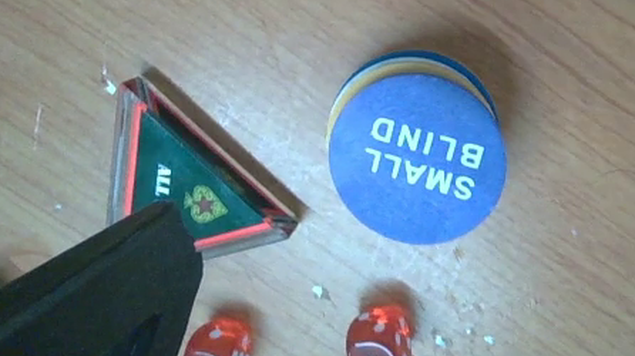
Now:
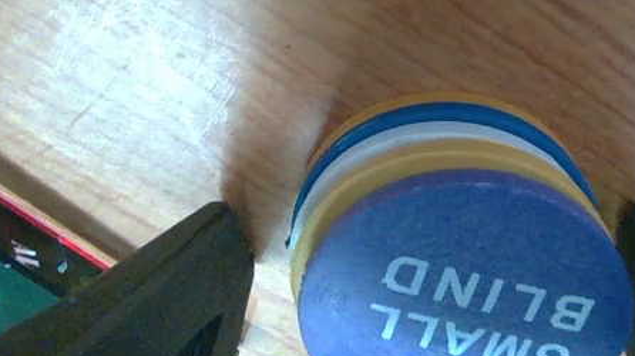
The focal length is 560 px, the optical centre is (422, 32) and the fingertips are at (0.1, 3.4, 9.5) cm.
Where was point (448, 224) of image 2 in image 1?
[402, 98]
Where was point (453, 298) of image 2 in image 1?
[407, 144]
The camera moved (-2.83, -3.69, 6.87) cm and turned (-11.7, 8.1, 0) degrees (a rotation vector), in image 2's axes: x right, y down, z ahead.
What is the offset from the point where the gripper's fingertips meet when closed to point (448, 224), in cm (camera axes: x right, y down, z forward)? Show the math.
Match in image 1: (402, 98)
Lens distortion: small
Corrected for the turn = (402, 98) rotated by (11.7, -8.1, 0) degrees = (322, -17)
Parallax in y = -17 - 224 = -241 px
Pixels from centre = -17 - 32 = -49 px
Depth = (focal length · move down - pixels from centre · move ahead) / parallax = (560 · (-3.69) - (-49) · 6.87) / (-241) = (-2066.4 - (-336.63)) / (-241) = -1729.77 / (-241) = 7.2 cm
Right of the camera = (x - centre x) · depth / focal length = (448 - 422) · 7.2 / 560 = 0.3 cm
Down from the camera = (y - centre y) · depth / focal length = (224 - 32) · 7.2 / 560 = 2.5 cm
Offset = (right, down, depth) - fingertips = (0.3, 2.5, 7.2) - (0.1, 3.4, 9.5) = (0.2, -0.9, -2.3) cm
Between the fingers? no
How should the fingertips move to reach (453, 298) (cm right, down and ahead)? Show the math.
Match in image 1: (407, 144)
Lens distortion: small
Corrected for the turn = (407, 144) rotated by (11.7, -8.1, 0) degrees = (328, 29)
Parallax in y = 29 - 298 = -269 px
Pixels from centre = 29 - 32 = -3 px
Depth = (focal length · move down - pixels from centre · move ahead) / parallax = (560 · (-3.69) - (-3) · 6.87) / (-269) = (-2066.4 - (-20.61)) / (-269) = -2045.79 / (-269) = 7.6 cm
Right of the camera = (x - centre x) · depth / focal length = (453 - 422) · 7.6 / 560 = 0.4 cm
Down from the camera = (y - centre y) · depth / focal length = (298 - 32) · 7.6 / 560 = 3.6 cm
Offset = (right, down, depth) - fingertips = (0.4, 3.6, 7.6) - (0.1, 3.4, 9.5) = (0.3, 0.2, -1.9) cm
Between the fingers? yes
